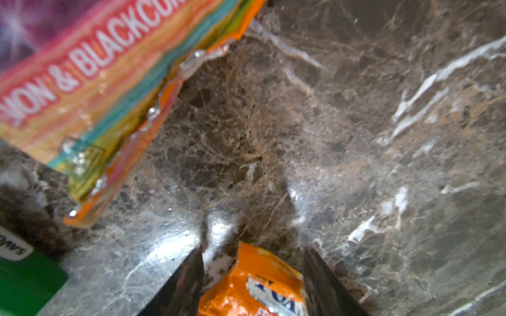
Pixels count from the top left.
Please give the horizontal and the vertical move that line up the jaws with the orange packet seen at [254, 289]. In cm, please. Count right and up as positive.
(0.2, -0.6)
how far away is the orange packet seen at [254, 289] from the camera in this shot
In cm, please.
8.6
